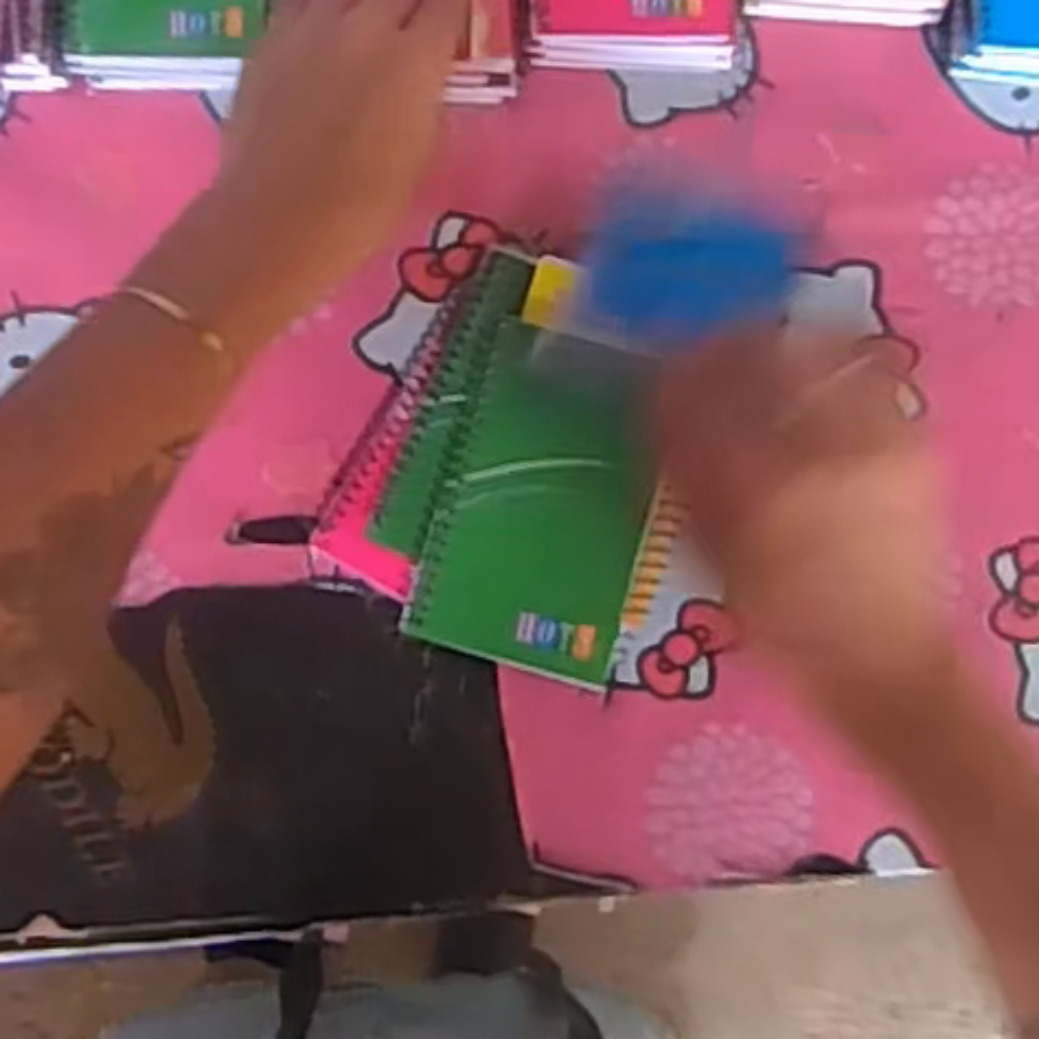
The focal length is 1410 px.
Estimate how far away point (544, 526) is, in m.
0.538
